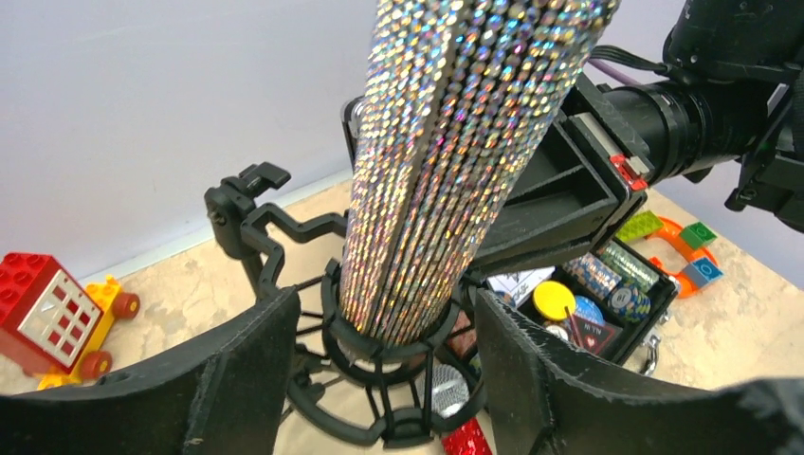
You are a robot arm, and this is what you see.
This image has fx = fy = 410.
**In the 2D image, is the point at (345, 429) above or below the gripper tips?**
Below

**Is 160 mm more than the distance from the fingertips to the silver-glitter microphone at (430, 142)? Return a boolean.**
True

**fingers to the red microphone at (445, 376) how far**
263 mm

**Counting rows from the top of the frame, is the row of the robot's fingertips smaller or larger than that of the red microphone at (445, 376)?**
Smaller

